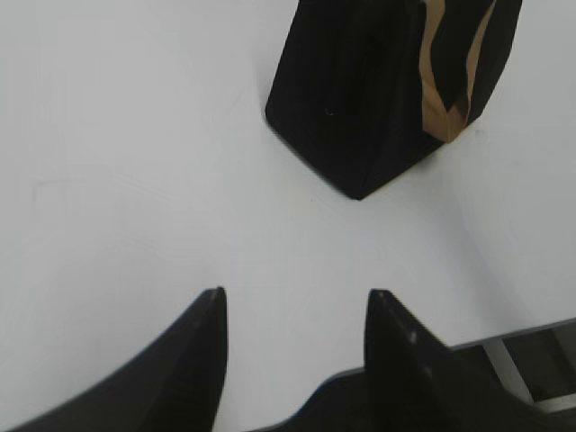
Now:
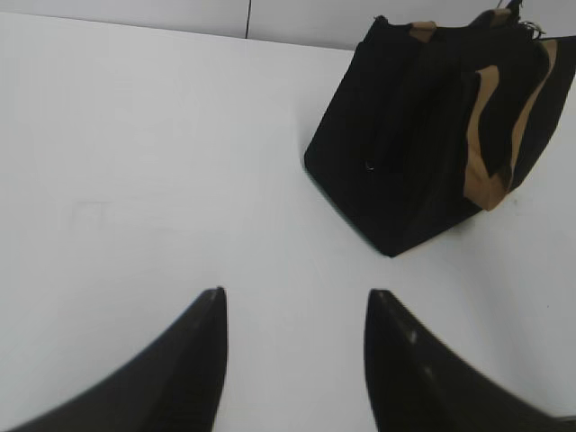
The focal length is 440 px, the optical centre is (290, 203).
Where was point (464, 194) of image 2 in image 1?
[423, 129]
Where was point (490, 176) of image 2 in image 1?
[448, 108]
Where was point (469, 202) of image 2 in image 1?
[429, 136]
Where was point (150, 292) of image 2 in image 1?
[122, 262]
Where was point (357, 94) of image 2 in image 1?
[307, 36]
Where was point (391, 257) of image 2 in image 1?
[359, 200]
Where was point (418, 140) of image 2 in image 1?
[372, 79]
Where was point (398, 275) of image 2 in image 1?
[368, 219]
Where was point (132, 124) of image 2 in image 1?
[80, 94]
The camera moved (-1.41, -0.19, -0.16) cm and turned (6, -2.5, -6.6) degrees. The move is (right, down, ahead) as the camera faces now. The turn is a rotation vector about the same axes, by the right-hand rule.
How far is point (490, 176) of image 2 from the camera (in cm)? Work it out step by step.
Match in image 1: (448, 108)
Lens distortion: small
Without the rotation = (448, 108) rotated by (-6, 2.5, 6.6) degrees = (475, 174)
Disparity in x = 475 - 490 = -15 px
Pixels from centre = 475 - 290 = 185 px
Depth = (focal length · move right - pixels from centre · move ahead) / disparity = (440 · (-1.41) - 185 · (-0.16)) / (-15) = (-620.4 - (-29.6)) / (-15) = -590.8 / (-15) = 39.4 cm
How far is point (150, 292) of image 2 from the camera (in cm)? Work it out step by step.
Match in image 1: (122, 262)
Lens distortion: small
Without the rotation = (122, 262) rotated by (-6, 2.5, 6.6) degrees = (133, 289)
Disparity in x = 133 - 150 = -17 px
Pixels from centre = 133 - 290 = -157 px
Depth = (focal length · move right - pixels from centre · move ahead) / disparity = (440 · (-1.41) - (-157) · (-0.16)) / (-17) = (-620.4 - 25.12) / (-17) = -645.52 / (-17) = 38.0 cm
